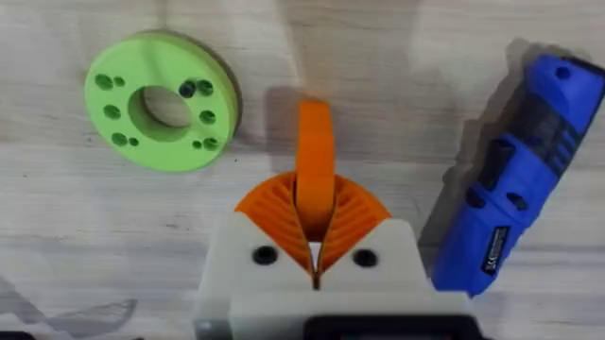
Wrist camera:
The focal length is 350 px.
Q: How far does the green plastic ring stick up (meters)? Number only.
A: 0.026
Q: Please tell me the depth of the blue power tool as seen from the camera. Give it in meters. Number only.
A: 0.215
